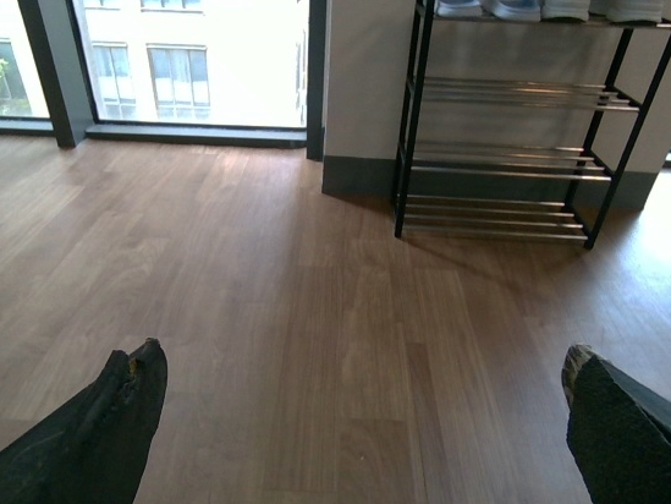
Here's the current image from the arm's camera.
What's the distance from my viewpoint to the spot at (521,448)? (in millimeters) roughly 681 millimeters
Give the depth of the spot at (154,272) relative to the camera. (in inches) roughly 39.4 inches
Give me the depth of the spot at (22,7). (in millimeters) roughly 1303 millimeters
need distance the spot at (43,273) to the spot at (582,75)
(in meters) roughly 1.240 meters
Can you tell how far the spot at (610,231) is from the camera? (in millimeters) roughly 1199 millimeters
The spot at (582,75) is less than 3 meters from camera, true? yes
